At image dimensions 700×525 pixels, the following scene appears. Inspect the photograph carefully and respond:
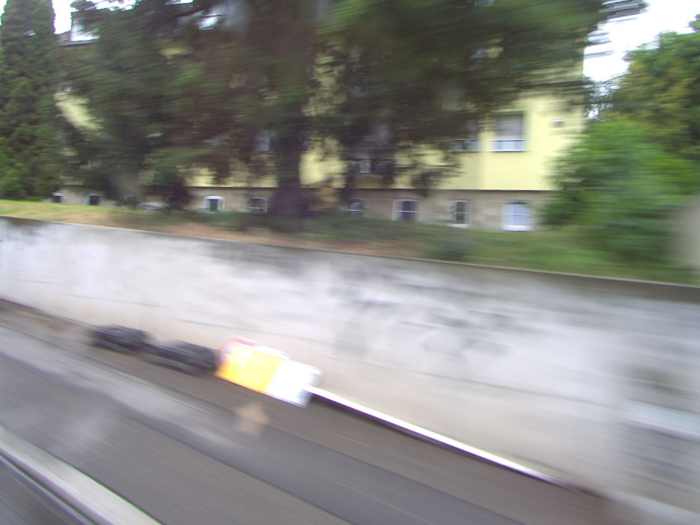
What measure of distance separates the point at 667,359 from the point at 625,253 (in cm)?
308

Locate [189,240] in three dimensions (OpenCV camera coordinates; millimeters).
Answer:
(-2084, -269, 5541)

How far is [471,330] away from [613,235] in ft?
11.4

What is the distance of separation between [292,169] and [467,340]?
3.64m

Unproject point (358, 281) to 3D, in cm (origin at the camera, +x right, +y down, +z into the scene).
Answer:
(9, 18, 429)

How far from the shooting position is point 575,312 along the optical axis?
10.9 ft

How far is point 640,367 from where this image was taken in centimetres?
311

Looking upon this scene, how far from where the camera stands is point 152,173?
278 inches

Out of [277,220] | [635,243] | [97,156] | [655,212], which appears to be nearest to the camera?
[635,243]

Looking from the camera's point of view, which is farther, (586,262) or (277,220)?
(277,220)

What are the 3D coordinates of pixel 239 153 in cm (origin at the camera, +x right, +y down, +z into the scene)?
(-172, -163, 671)

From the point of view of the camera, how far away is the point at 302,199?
32.0 feet

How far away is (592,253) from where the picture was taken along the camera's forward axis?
527 cm

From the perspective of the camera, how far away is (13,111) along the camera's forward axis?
54.3 feet

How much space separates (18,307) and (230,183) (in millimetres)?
4548

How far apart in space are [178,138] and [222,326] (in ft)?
9.60

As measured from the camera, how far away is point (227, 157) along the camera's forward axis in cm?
662

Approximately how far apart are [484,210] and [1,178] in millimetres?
18095

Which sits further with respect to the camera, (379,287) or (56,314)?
(56,314)

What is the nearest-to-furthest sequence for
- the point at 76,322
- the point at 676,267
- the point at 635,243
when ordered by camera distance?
the point at 676,267 < the point at 635,243 < the point at 76,322

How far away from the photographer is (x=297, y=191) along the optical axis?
9.71 meters

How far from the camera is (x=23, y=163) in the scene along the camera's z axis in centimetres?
1696

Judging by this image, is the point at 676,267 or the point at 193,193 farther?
the point at 193,193
